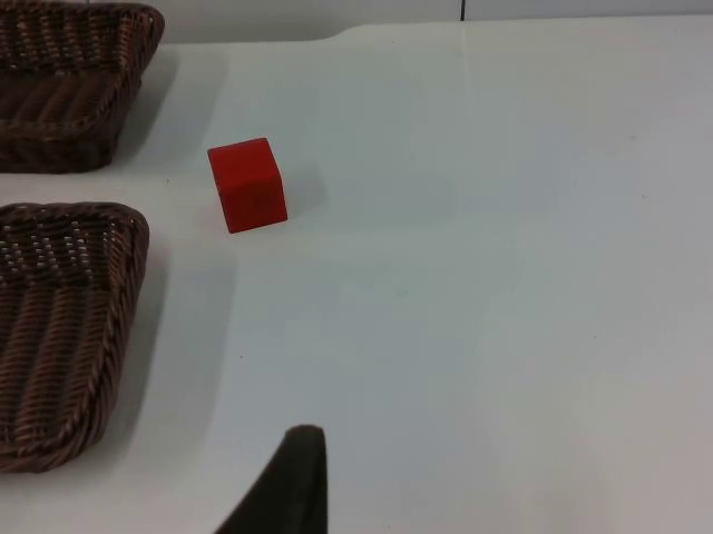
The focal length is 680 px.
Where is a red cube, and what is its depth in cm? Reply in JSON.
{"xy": [246, 172], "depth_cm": 51.6}
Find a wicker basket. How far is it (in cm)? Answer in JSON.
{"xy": [72, 258], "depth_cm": 48.9}
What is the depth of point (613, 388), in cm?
43.9
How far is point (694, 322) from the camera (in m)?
0.469
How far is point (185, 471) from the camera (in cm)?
41.6
